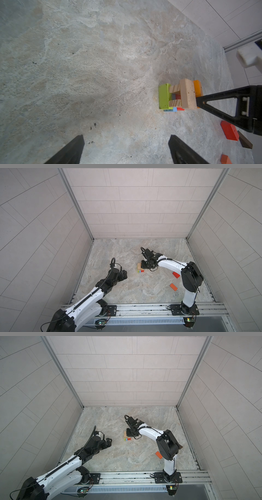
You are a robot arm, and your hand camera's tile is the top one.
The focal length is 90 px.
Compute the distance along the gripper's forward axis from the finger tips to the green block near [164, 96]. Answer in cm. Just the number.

13.6

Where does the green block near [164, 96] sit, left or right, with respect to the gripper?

right

